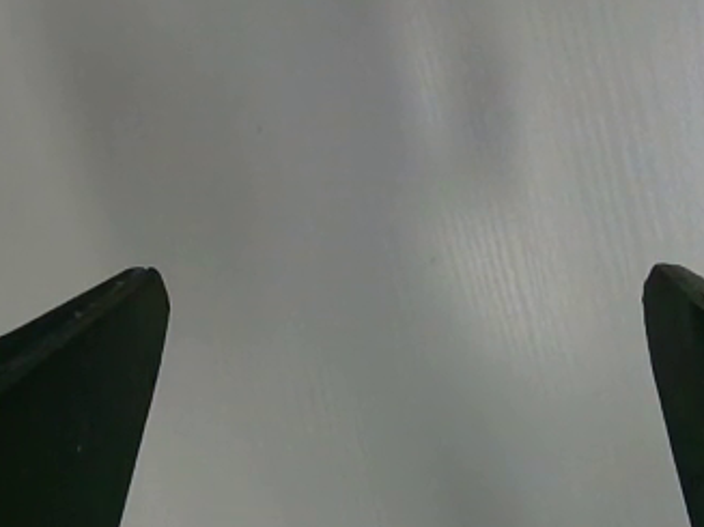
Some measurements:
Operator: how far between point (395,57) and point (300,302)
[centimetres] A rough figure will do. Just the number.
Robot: 9
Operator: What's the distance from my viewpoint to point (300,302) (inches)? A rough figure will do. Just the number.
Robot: 12
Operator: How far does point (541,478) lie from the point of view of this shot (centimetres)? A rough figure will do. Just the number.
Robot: 32
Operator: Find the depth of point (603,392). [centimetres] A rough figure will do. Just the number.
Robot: 31
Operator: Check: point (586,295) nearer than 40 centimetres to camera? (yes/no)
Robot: yes
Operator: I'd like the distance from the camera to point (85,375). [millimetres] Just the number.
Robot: 118
